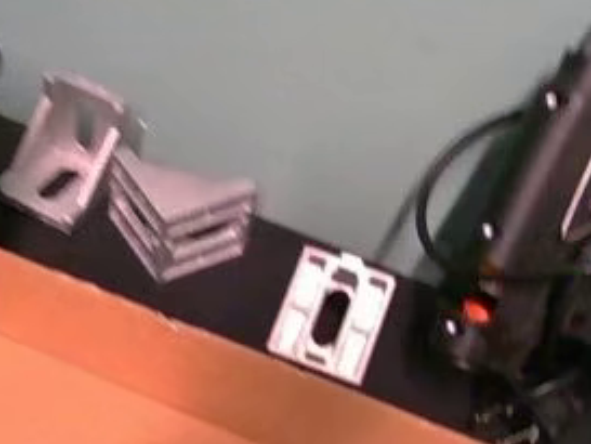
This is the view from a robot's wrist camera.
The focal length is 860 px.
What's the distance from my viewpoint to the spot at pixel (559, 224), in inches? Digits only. 10.6
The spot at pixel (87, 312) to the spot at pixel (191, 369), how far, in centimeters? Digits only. 3.8
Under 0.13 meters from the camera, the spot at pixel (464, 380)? no
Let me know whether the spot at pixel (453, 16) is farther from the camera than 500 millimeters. no
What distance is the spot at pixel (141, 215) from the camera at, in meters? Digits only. 0.324
